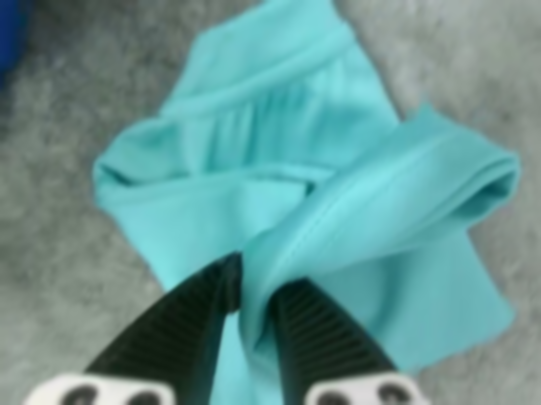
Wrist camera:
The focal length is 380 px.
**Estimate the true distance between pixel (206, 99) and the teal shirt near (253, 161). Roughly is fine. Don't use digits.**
three centimetres

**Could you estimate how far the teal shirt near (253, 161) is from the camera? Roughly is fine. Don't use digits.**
sixteen centimetres

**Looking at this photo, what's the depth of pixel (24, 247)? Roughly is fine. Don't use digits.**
eighteen centimetres

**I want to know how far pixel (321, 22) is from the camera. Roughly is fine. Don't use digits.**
fifteen centimetres

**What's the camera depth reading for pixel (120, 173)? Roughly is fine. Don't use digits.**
sixteen centimetres

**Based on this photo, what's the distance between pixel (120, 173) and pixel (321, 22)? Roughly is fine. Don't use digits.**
ten centimetres

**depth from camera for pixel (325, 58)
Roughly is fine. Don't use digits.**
fifteen centimetres

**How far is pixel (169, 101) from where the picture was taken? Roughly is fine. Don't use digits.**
fifteen centimetres

